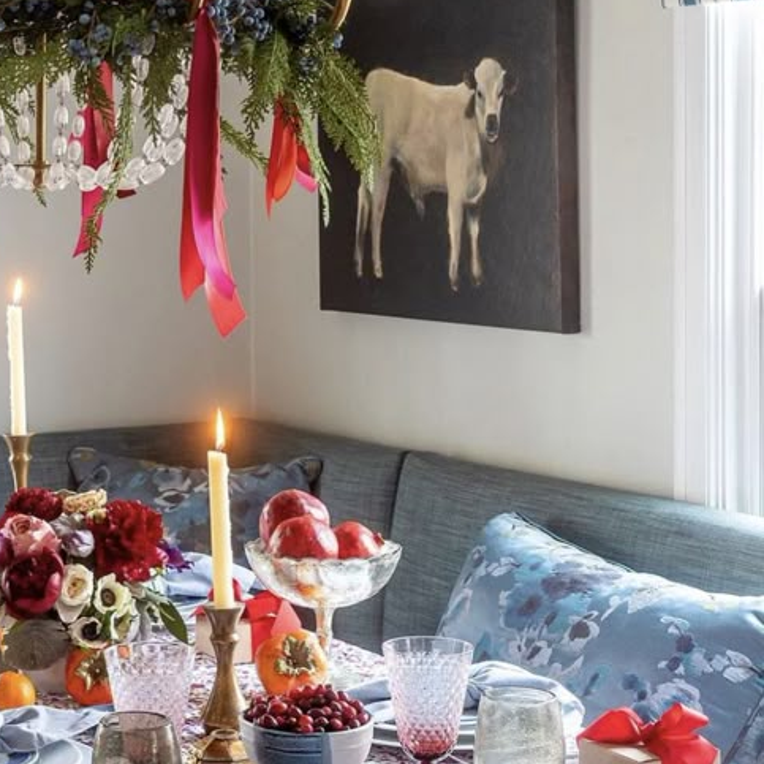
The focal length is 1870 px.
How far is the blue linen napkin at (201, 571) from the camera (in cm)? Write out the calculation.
Endpoints: (163, 577), (254, 575)
True size ~ 14.0 cm
Apparent size = sqrt((254 - 163)**2 + (577 - 575)**2) = 91 px
Depth = focal length * true size / apparent size = 1870 * 14.0 / 91 = 287.7 cm
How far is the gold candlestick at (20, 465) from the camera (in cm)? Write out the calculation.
Endpoints: (12, 433), (21, 489)
True size ~ 7.9 cm
Apparent size = sqrt((21 - 12)**2 + (489 - 433)**2) = 57 px
Depth = focal length * true size / apparent size = 1870 * 7.9 / 57 = 259.2 cm
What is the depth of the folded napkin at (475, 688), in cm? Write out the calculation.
Endpoints: (346, 690), (580, 701)
True size ~ 28.0 cm
Apparent size = sqrt((580 - 346)**2 + (701 - 690)**2) = 234 px
Depth = focal length * true size / apparent size = 1870 * 28.0 / 234 = 223.8 cm
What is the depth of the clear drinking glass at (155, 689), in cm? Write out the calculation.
Endpoints: (178, 641), (179, 739)
True size ~ 10.6 cm
Apparent size = sqrt((179 - 178)**2 + (739 - 641)**2) = 98 px
Depth = focal length * true size / apparent size = 1870 * 10.6 / 98 = 202.3 cm
